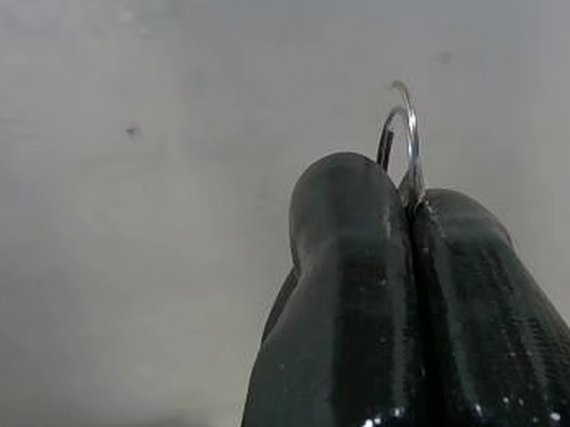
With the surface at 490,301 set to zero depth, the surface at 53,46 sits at 760mm.
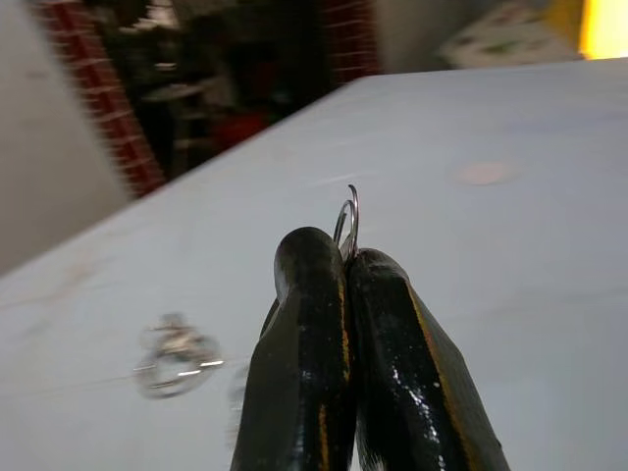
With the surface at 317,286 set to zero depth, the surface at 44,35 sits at 716mm.
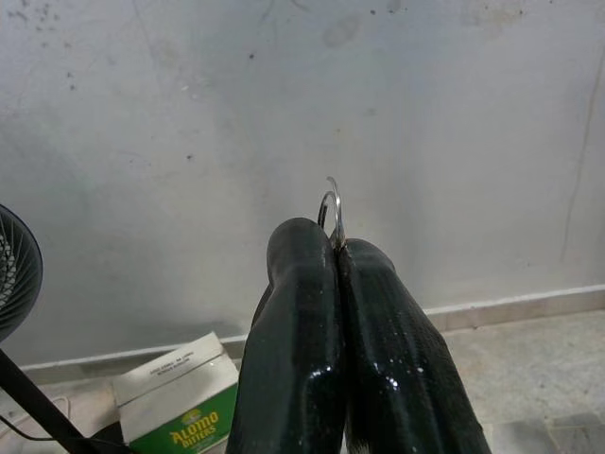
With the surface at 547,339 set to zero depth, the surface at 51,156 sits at -200mm.
